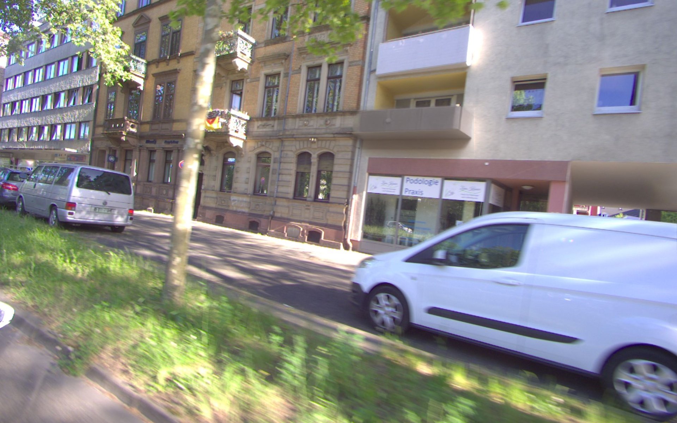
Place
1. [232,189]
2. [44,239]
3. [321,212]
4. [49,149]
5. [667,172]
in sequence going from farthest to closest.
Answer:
[49,149] > [232,189] > [321,212] > [667,172] > [44,239]

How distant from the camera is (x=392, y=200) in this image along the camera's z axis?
14.4m

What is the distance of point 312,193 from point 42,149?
103ft

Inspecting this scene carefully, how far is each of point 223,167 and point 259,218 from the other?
164 inches

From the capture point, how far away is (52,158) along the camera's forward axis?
102 ft

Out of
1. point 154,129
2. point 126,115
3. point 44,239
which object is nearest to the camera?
point 44,239

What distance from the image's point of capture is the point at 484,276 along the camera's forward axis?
3.74 meters

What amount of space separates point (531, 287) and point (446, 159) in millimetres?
9203

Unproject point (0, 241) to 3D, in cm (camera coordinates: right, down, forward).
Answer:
(-591, 35, 605)

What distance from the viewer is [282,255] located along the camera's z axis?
1105 centimetres

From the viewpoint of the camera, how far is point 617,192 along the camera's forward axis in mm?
15003

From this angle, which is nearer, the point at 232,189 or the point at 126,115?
the point at 232,189

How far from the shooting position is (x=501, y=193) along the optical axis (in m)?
12.5

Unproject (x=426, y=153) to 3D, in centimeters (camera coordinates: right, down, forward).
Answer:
(310, -232, 1247)

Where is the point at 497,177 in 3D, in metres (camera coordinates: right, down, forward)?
(5.07, -1.34, 11.19)

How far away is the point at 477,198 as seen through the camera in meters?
11.6

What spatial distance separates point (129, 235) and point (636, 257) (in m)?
12.1

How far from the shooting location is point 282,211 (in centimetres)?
1586

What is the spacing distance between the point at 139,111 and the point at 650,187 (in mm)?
27676

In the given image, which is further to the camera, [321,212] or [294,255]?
[321,212]

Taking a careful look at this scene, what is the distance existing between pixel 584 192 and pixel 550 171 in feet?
25.1

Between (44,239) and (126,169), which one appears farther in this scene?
(126,169)

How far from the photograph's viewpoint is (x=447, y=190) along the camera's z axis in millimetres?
12148
